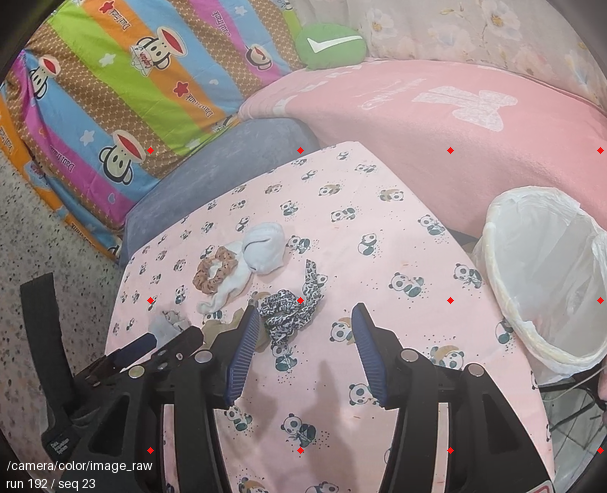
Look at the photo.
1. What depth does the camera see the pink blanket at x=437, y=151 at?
~359 millimeters
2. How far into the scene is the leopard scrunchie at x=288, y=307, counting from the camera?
~238 millimeters
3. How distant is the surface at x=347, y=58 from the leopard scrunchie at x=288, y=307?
~1183 millimeters
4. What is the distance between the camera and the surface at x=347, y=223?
~307 millimeters
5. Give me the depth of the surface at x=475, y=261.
~221 millimeters
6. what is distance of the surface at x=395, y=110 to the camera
~389 millimeters
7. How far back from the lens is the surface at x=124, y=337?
~343 millimeters
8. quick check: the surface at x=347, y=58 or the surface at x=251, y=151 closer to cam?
the surface at x=251, y=151
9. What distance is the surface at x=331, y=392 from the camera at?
~190 millimeters
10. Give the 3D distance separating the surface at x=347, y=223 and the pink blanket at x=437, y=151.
~249 millimeters
